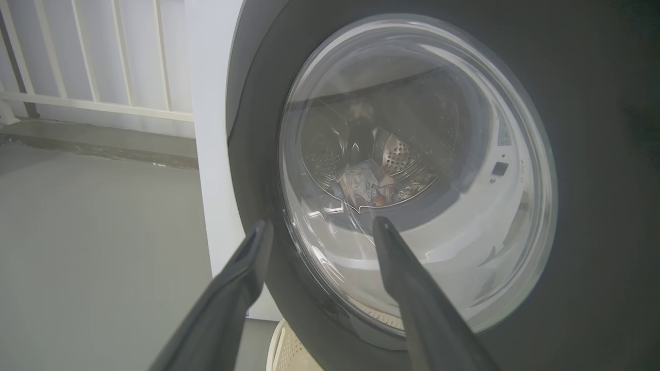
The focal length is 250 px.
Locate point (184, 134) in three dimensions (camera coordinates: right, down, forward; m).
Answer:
(-0.659, -0.205, 1.141)

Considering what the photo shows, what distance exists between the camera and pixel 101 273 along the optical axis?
623mm

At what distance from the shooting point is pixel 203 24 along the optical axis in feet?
1.00

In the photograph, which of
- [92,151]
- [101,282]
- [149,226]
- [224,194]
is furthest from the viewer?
[92,151]

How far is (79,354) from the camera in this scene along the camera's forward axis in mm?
459

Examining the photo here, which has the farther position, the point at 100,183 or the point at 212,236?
the point at 100,183

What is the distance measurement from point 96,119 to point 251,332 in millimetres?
1201

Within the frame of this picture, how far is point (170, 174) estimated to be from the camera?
1053 millimetres

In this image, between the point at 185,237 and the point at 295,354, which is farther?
the point at 185,237

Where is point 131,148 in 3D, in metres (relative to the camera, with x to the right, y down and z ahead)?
(-0.833, -0.131, 1.039)

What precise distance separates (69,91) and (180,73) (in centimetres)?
51.1

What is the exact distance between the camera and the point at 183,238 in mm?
767

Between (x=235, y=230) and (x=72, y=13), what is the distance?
1111 mm

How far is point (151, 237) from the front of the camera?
0.75m

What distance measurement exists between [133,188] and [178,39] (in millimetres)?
578

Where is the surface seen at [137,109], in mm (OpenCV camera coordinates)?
(-803, -292, 1030)

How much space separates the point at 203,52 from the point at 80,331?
63.1 cm

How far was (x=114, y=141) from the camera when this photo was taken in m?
1.05

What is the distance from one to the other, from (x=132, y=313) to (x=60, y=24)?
3.581 ft

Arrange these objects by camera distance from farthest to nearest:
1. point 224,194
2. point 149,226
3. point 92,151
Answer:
point 92,151 → point 149,226 → point 224,194

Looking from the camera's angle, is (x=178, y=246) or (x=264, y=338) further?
(x=178, y=246)

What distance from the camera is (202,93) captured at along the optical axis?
35.4 cm

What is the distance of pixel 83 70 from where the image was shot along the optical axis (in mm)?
948
